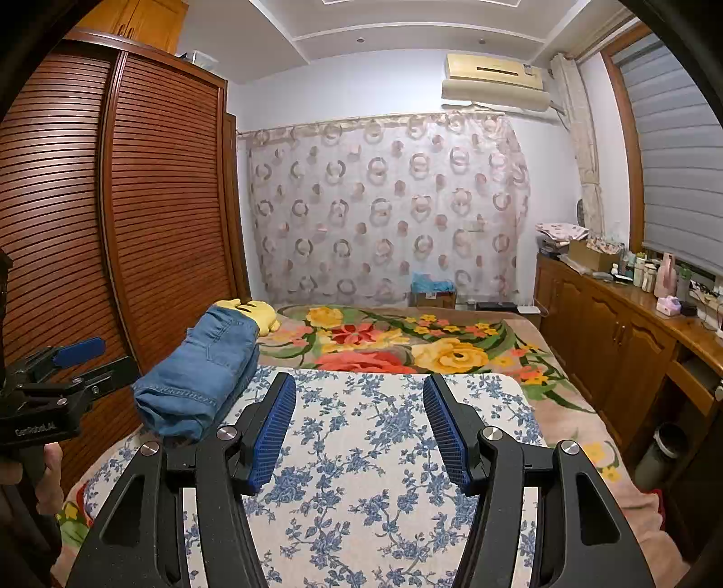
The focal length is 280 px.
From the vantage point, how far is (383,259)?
217.6 cm

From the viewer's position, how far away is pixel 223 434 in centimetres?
7.9

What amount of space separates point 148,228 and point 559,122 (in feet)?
8.96

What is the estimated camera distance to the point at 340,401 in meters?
0.47

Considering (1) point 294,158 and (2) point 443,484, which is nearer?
(2) point 443,484

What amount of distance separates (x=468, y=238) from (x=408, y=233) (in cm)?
46.0

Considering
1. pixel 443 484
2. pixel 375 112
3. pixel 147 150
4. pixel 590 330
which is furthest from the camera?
pixel 375 112

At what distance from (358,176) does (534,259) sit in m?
1.50

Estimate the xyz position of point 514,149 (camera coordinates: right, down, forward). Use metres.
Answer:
(1.188, -1.243, 1.682)

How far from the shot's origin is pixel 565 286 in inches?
60.51

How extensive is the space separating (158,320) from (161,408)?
0.68 meters

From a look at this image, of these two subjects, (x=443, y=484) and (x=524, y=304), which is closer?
(x=443, y=484)

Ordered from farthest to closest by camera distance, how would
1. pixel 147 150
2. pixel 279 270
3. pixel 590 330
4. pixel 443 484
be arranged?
pixel 279 270 > pixel 590 330 > pixel 147 150 > pixel 443 484

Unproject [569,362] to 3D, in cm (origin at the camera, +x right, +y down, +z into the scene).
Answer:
(135.6, 29.6, 146.8)

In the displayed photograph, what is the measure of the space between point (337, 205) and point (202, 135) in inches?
47.93

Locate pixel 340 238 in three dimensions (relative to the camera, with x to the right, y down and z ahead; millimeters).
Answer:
(-111, -588, 2172)

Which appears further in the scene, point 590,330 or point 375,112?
point 375,112

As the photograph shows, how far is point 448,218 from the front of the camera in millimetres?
1994

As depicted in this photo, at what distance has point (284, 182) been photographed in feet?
6.85

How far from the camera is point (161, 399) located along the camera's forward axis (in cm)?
38.8

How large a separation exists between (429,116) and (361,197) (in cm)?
83.9

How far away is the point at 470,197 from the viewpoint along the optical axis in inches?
74.87

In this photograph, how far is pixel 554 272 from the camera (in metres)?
1.69
